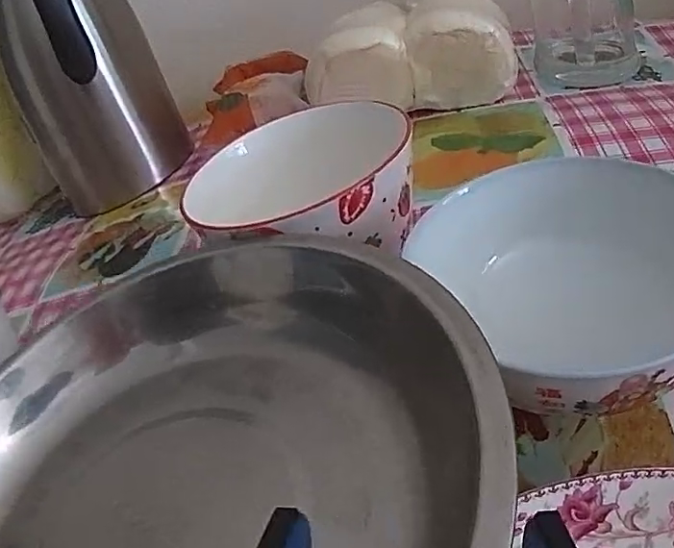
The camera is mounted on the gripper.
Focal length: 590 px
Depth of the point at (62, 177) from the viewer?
roughly 47.1 centimeters

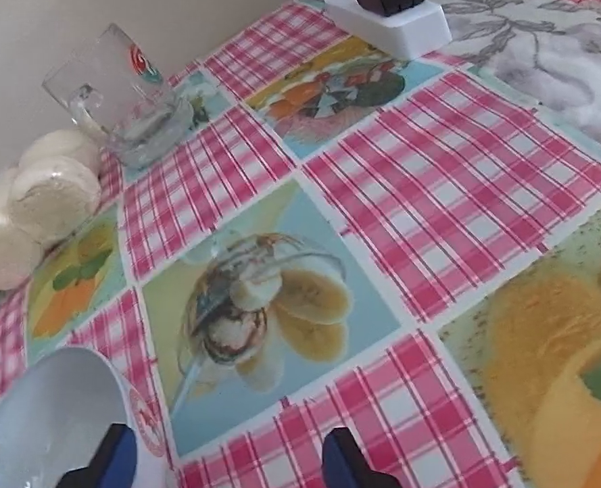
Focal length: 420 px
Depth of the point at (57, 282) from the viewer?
roughly 29.1 centimeters

